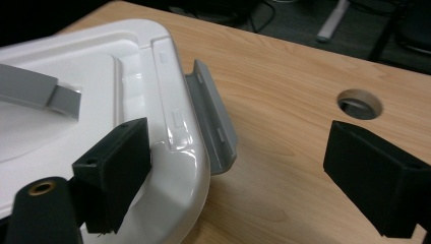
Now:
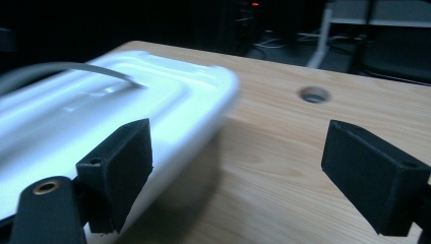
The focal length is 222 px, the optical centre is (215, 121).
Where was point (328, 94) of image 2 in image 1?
[380, 104]
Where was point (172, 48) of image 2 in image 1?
[165, 14]
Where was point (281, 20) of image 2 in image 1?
out of view
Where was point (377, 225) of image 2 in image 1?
on the gripper
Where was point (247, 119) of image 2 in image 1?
[266, 141]
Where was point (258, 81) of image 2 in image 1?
[280, 76]
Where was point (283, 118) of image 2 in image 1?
[316, 143]
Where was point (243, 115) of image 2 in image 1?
[260, 133]
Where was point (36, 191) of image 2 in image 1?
on the gripper
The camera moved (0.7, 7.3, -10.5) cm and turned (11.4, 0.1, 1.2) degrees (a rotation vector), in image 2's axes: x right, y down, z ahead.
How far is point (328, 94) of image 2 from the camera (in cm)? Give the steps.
In image 1: (380, 104)
Lens distortion: small
With the camera's turn undone = (380, 104) rotated by (-11.4, -0.1, -1.2) degrees = (380, 145)
Shift in x = 380 - 328 = 52 px
Pixels from centre = 380 - 215 = 165 px
Depth = (focal length · move right - pixels from centre · move ahead) / shift = (222 · 0.7 - 165 · (-10.5)) / 52 = (155.4 - (-1732.5)) / 52 = 1887.9 / 52 = 36.3 cm
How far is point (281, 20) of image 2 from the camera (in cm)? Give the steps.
In image 1: out of view, so can't triangulate
Estimated depth ≈ 172.6 cm
